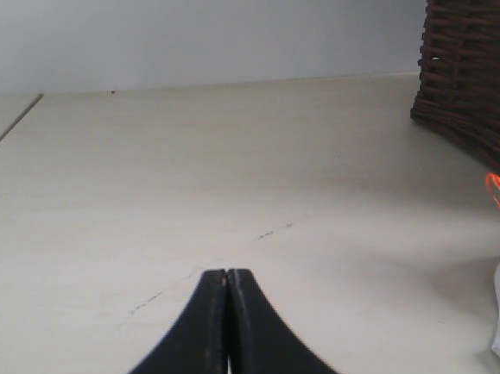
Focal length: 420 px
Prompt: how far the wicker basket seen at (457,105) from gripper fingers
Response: Approximately 43.1cm.

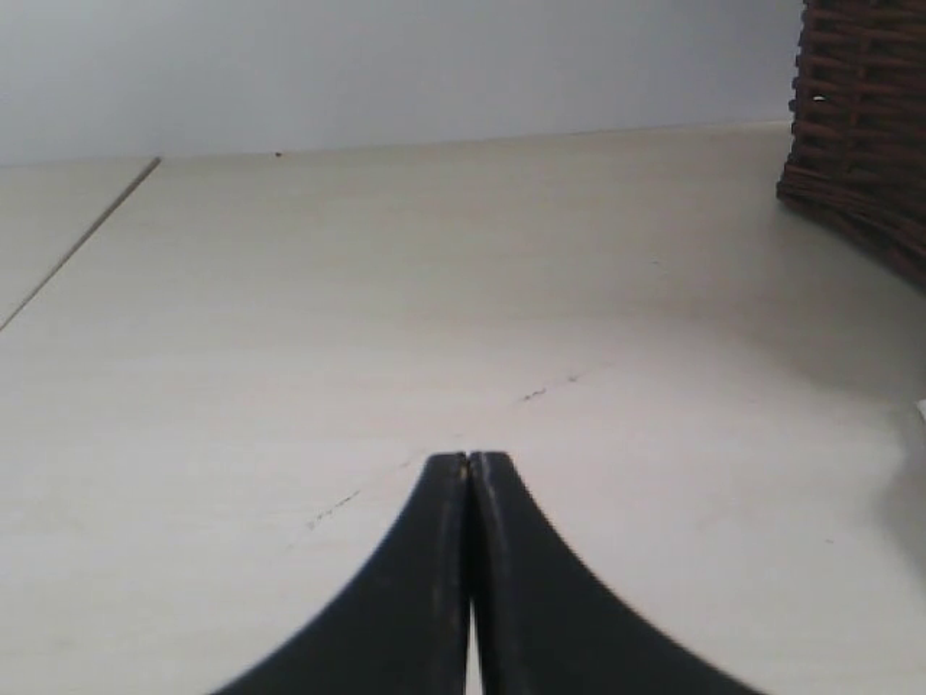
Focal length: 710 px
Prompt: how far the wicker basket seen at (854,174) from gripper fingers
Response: Approximately 42.0cm.

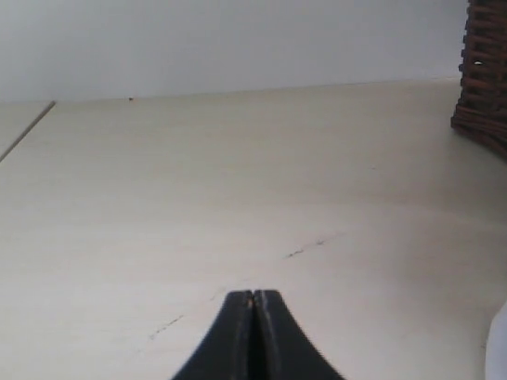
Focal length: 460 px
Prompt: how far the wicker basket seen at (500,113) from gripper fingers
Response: Approximately 41.9cm.

